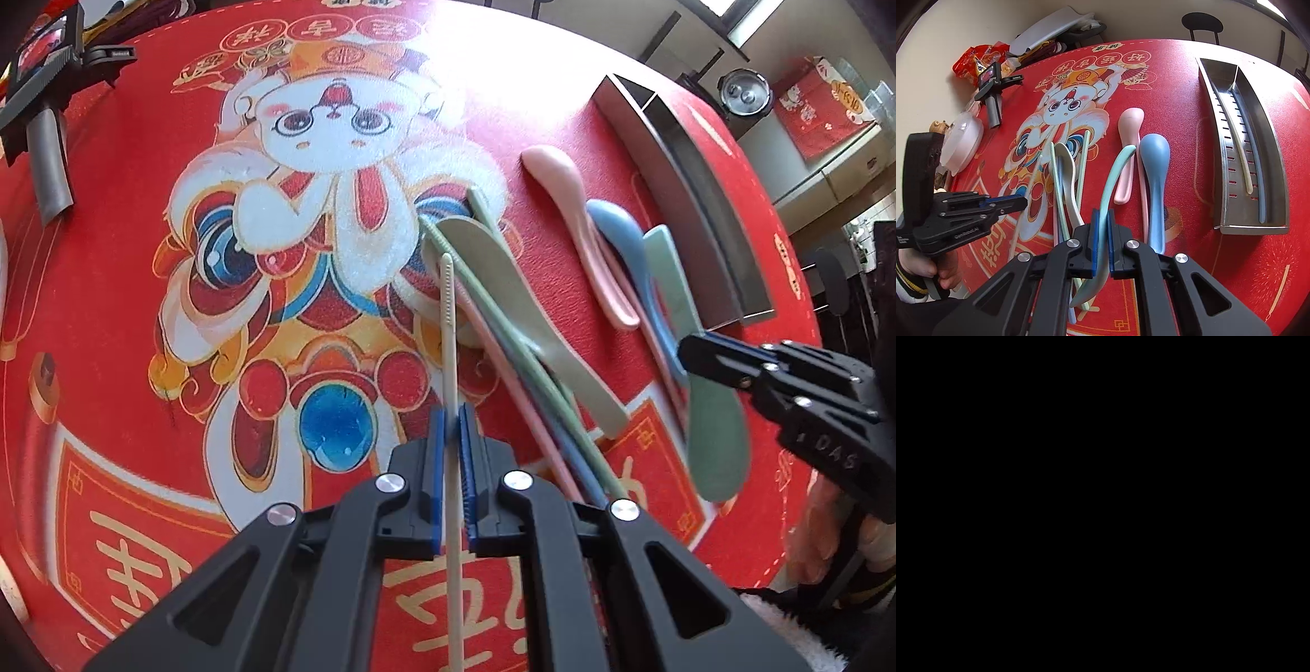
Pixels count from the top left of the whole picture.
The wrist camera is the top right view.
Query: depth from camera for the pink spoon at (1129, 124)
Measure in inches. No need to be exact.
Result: About 8 inches.
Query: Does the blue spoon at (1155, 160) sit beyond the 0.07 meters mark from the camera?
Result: Yes.
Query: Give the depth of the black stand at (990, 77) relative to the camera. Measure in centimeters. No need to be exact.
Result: About 32 centimeters.
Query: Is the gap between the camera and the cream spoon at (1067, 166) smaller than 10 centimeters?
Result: No.
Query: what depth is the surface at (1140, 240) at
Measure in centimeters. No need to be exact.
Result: About 15 centimeters.
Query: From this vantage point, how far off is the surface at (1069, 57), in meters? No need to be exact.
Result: About 0.43 meters.
